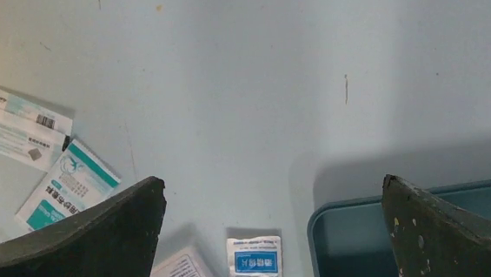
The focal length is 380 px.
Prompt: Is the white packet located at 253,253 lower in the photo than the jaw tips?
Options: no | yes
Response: yes

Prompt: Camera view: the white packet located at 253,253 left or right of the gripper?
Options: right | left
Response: left

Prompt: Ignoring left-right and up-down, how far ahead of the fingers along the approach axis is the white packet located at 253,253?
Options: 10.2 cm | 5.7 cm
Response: 5.7 cm

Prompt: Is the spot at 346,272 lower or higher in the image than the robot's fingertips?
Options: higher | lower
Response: lower

